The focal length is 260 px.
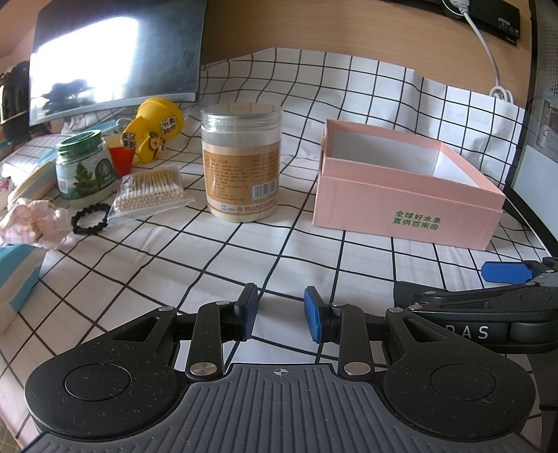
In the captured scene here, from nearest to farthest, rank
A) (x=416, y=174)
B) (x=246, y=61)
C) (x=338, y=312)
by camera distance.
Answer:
1. (x=338, y=312)
2. (x=416, y=174)
3. (x=246, y=61)

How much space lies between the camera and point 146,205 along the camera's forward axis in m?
0.23

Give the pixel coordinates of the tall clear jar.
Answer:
[241, 162]

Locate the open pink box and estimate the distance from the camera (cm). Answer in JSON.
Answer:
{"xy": [405, 205], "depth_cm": 22.0}

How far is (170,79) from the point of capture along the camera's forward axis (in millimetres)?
340

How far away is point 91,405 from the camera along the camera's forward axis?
38mm

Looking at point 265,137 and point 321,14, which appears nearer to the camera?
point 265,137

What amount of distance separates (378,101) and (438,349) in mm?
423

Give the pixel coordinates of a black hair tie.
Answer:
(89, 218)

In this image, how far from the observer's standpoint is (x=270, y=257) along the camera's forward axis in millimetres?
208

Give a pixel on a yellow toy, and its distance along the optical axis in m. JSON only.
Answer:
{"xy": [155, 131], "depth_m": 0.344}

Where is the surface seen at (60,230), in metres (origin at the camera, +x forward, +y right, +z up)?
(0.184, -0.211, 0.003)

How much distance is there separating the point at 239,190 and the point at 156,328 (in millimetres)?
166

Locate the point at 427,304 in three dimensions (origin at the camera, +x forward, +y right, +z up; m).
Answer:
(0.115, 0.076, -0.037)

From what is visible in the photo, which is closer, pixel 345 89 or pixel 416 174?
pixel 416 174

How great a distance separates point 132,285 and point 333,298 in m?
0.15

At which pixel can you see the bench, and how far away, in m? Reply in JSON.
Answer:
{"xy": [194, 265], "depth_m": 0.194}

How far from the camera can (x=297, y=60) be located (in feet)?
1.30

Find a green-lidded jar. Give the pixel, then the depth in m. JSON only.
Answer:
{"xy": [84, 164], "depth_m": 0.222}

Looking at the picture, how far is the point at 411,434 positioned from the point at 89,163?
0.33 meters

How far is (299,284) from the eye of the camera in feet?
0.61

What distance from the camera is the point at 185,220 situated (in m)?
0.24

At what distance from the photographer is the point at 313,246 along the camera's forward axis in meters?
0.23
